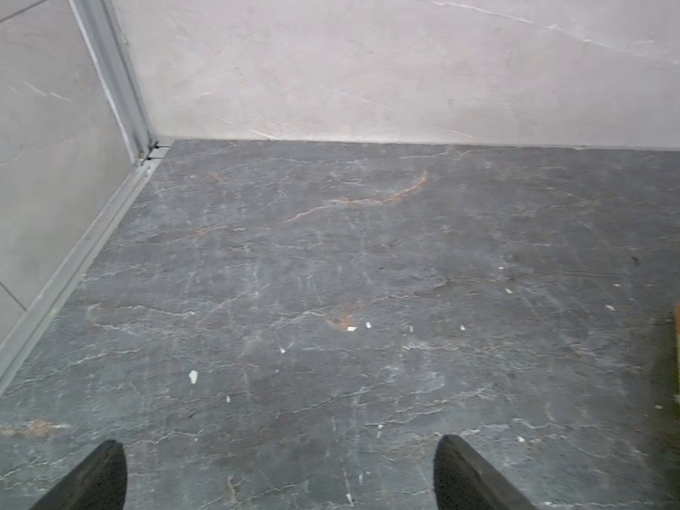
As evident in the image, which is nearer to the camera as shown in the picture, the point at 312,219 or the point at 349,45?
the point at 312,219

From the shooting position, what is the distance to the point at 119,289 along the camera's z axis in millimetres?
311

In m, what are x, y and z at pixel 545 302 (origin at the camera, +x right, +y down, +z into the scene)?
(0.163, 0.037, 0.326)

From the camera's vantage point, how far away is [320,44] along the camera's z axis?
1.441 ft

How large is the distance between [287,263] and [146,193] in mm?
212

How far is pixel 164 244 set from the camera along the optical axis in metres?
0.352

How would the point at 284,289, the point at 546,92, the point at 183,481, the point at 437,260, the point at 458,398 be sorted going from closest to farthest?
the point at 183,481
the point at 458,398
the point at 284,289
the point at 437,260
the point at 546,92

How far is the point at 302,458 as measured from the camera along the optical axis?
0.756 ft

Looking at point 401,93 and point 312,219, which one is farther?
point 401,93

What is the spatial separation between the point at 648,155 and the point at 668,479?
35.6 centimetres

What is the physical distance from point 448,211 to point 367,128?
179mm

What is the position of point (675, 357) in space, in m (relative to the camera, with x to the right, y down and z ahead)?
(0.234, 0.069, 0.299)

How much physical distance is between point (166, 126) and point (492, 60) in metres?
0.442

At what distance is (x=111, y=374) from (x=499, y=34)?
1.654 feet

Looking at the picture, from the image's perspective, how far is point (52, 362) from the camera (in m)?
0.258

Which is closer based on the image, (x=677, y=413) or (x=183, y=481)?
(x=183, y=481)

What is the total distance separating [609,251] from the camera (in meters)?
0.367

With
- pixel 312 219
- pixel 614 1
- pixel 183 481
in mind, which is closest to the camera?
pixel 183 481

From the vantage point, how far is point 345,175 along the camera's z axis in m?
0.434

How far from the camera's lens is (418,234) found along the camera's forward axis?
37.4cm

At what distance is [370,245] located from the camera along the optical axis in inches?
14.22

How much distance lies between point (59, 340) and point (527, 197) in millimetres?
473

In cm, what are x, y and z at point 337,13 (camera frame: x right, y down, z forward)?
(-0.7, -25.9, 41.8)
